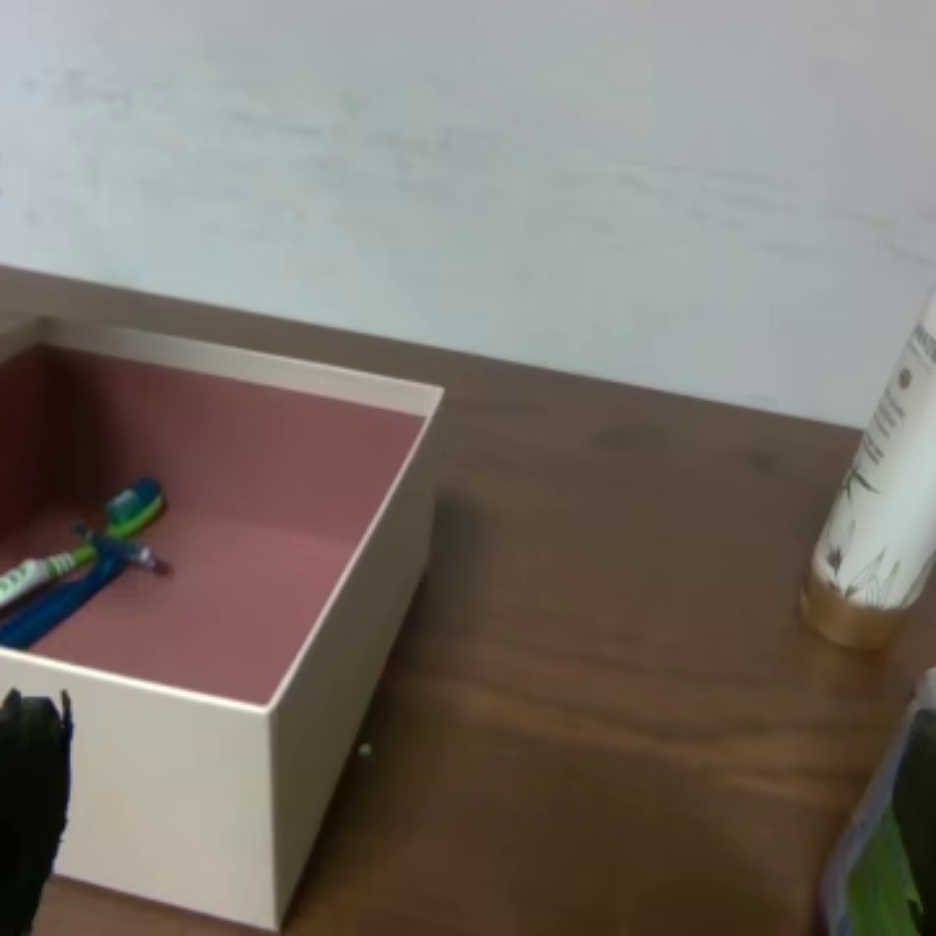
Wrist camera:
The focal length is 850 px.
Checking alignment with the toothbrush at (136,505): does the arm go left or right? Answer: The lateral correction needed for the toothbrush at (136,505) is to the left.
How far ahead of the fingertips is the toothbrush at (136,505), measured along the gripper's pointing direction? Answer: In the gripper's forward direction, the gap from the tips to the toothbrush at (136,505) measures 271 millimetres.
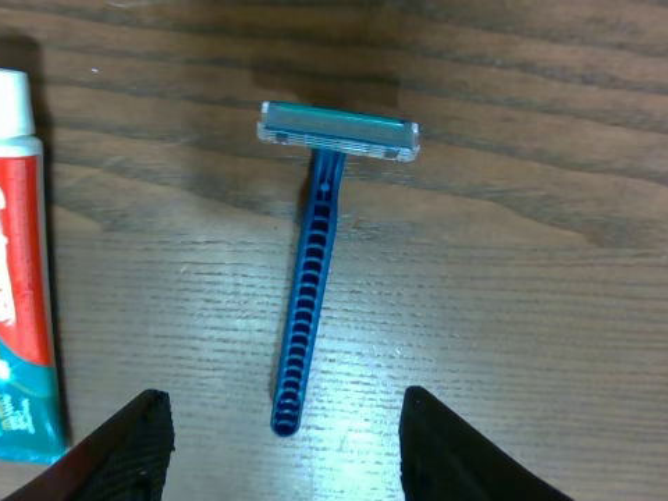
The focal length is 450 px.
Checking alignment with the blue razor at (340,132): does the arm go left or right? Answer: The lateral correction needed for the blue razor at (340,132) is to the right.
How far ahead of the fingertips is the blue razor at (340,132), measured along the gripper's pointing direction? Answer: In the gripper's forward direction, the gap from the tips to the blue razor at (340,132) measures 52 millimetres.
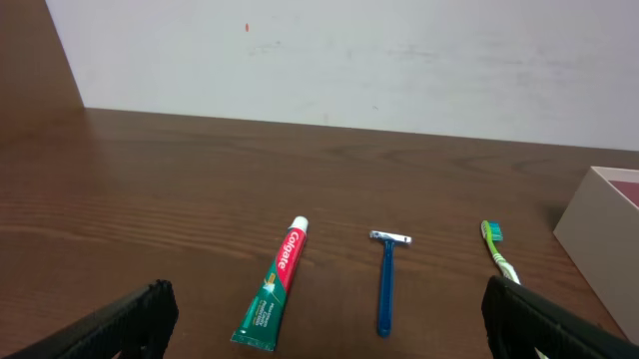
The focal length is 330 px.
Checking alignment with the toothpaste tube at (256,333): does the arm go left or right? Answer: The lateral correction needed for the toothpaste tube at (256,333) is to the left.
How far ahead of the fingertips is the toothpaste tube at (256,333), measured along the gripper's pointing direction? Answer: In the gripper's forward direction, the gap from the tips to the toothpaste tube at (256,333) measures 103 millimetres.
